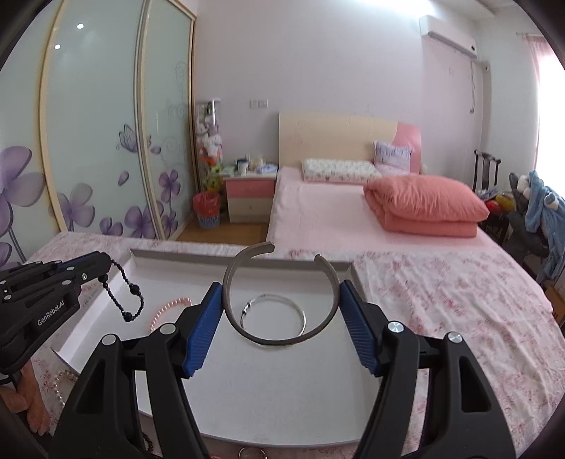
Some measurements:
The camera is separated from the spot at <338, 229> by 1033 millimetres.
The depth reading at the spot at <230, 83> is 1723 millimetres.
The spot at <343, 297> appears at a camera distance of 109 millimetres.
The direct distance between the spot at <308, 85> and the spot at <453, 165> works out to 1933 millimetres.
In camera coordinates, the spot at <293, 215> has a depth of 1160 millimetres.
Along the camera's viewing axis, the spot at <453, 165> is 1940 millimetres out.
